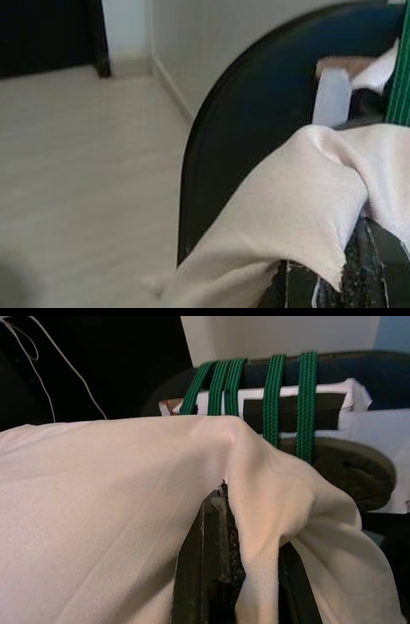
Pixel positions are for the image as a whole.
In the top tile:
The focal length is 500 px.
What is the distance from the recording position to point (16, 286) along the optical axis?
3.170 feet

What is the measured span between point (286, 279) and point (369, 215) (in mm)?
28

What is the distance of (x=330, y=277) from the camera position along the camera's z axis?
0.259 ft

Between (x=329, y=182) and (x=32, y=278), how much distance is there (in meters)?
0.97

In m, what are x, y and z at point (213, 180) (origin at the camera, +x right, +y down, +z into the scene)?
(0.007, 0.016, 0.311)

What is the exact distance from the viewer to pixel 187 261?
12.2 cm

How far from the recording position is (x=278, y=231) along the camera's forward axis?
92 millimetres

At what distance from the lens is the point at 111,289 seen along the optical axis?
96.4 cm

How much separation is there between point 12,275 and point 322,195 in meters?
0.99

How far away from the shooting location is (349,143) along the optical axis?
0.11 meters

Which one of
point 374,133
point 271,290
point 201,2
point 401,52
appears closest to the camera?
point 271,290

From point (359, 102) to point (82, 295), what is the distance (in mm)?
812

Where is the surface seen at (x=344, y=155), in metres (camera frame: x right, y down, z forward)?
(0.031, 0.000, 0.106)

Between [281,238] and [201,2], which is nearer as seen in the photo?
[281,238]

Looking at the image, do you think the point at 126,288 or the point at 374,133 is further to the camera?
the point at 126,288

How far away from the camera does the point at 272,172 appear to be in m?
0.11

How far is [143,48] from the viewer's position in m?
1.36

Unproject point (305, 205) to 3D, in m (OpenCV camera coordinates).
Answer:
(0.019, 0.010, 0.094)

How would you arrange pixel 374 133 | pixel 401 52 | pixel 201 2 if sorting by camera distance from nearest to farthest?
pixel 374 133 < pixel 401 52 < pixel 201 2

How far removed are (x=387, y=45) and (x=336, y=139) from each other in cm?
18.7

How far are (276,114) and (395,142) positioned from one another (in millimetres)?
177

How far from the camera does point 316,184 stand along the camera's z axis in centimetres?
9.8
